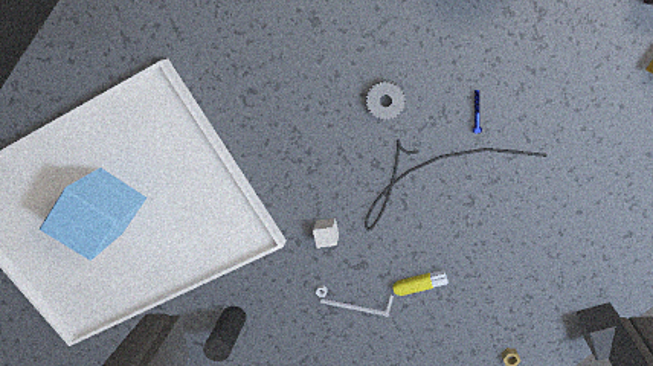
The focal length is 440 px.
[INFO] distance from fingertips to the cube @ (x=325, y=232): 0.31 meters.
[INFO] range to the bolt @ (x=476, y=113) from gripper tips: 0.30 meters.
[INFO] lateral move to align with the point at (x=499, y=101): Right by 0.09 meters.
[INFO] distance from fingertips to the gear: 0.28 meters.
